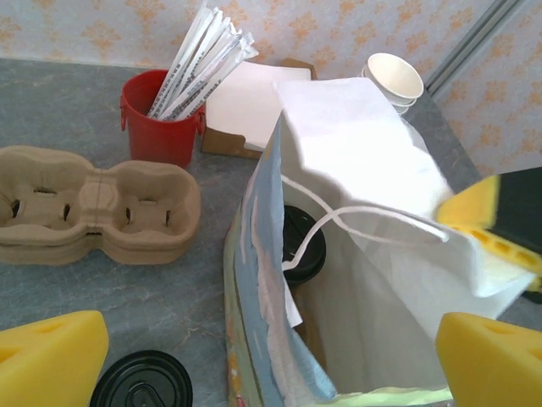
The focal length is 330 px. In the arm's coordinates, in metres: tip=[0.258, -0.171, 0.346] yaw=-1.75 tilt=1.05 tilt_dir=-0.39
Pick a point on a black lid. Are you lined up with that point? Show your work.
Black lid: pixel (147, 377)
Spot straight below the gripper: (178, 387)
Offset right in the picture ≈ -0.030 m
Offset up in the picture ≈ 0.008 m
Picture right, in the arm's axes = (cos(yaw), sin(yaw)) = (cos(-1.75), sin(-1.75)) = (-0.178, -0.984)
Picture up, in the arm's axes = (-sin(yaw), cos(yaw)) = (0.984, -0.178)
Move = offset right × picture right + offset up × picture up = -0.030 × (-0.178, -0.984) + 0.008 × (0.984, -0.178) = (0.013, 0.028) m
Goal = tip + move = (0.258, -0.171) + (0.013, 0.028) = (0.271, -0.143) m
Length of the move = √(0.013² + 0.028²) = 0.031 m
Lined up (within 0.02 m)? 0.031 ≥ 0.02, so no
